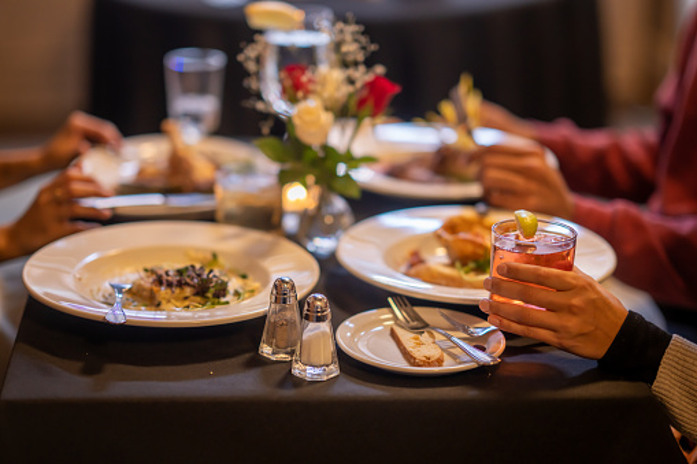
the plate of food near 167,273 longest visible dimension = 0.31 m
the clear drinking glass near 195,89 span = 0.13 m
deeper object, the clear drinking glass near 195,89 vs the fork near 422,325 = The clear drinking glass
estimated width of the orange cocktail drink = 0.08 m
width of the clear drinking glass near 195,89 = 0.08 m
